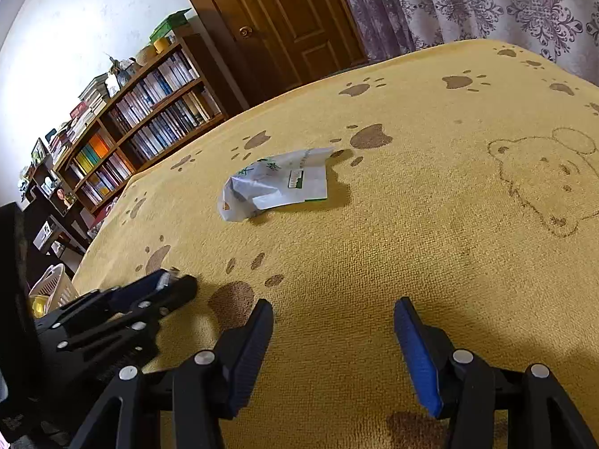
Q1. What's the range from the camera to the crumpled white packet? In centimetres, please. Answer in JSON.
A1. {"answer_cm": 19.7}

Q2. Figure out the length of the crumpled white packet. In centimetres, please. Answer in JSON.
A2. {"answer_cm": 9.1}

